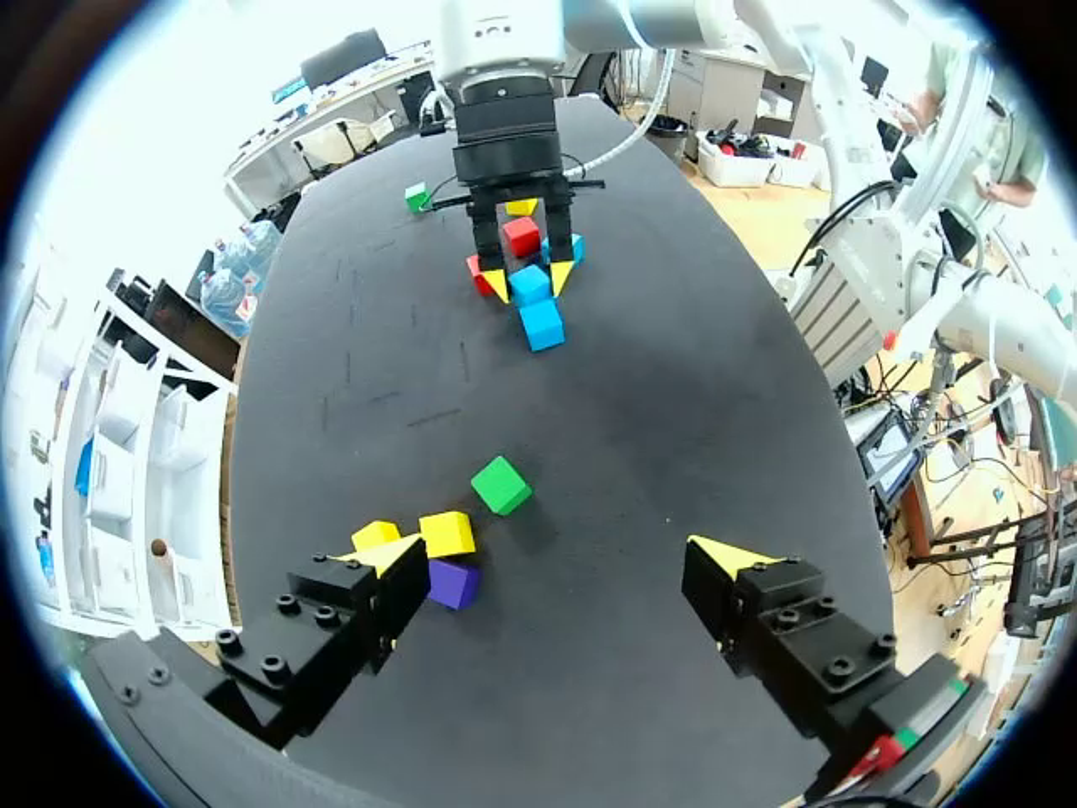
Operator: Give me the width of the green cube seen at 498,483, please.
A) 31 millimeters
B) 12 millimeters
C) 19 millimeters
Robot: A)
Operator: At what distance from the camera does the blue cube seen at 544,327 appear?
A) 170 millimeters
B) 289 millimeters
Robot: B)
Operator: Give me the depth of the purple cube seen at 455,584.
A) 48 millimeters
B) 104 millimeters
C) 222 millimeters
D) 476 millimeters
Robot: C)
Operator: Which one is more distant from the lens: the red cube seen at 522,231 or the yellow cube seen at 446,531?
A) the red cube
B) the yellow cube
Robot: A)
